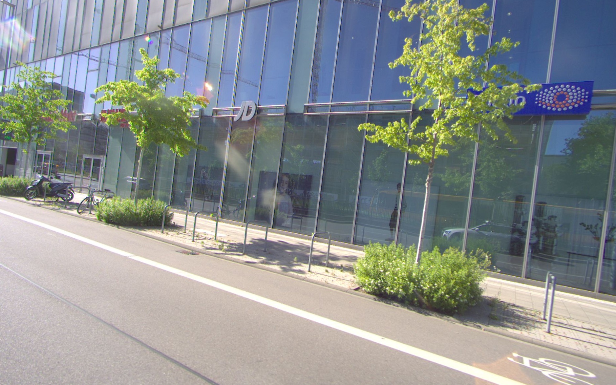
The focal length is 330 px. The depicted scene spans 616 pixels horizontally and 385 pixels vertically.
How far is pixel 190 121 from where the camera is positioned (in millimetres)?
14065

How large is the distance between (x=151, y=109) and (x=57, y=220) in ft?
14.9

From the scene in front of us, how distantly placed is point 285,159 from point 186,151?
5.81 metres

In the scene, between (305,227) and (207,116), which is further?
(305,227)

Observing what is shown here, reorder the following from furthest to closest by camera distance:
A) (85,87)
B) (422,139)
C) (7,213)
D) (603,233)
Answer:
(85,87), (7,213), (603,233), (422,139)

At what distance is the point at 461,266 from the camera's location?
631 centimetres

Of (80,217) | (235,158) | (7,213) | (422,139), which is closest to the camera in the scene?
(422,139)

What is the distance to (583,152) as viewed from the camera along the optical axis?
8850 millimetres

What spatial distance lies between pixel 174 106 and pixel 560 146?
1235cm

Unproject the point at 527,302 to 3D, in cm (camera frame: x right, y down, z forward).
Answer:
(465, 225, 700)

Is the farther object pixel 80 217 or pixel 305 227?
pixel 305 227

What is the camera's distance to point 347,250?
438 inches

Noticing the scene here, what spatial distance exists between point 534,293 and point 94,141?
2331 centimetres

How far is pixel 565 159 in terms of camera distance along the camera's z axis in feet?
28.6

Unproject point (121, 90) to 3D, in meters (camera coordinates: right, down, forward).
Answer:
(-6.01, -3.14, 10.87)

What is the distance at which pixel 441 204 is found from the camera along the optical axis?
10040mm

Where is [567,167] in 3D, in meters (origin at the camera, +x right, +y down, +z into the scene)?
(6.71, -0.61, 8.62)

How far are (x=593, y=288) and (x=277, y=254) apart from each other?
25.9ft

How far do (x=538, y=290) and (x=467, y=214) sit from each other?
8.13ft

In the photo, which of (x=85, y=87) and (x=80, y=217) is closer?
(x=80, y=217)

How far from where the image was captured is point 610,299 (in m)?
7.81

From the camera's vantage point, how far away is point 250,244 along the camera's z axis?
34.0ft

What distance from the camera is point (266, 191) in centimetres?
1493
